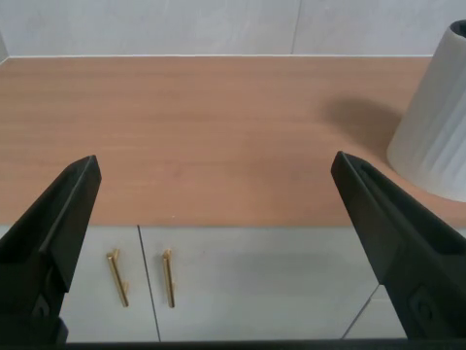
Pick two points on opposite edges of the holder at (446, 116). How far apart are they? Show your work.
Actual size ≈ 21.7 cm
Edge pixels: (446, 30), (446, 197)
Size in pixels = 197 - 30 = 167 px
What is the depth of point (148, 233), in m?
0.43
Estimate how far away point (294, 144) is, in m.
0.55
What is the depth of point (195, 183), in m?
0.47
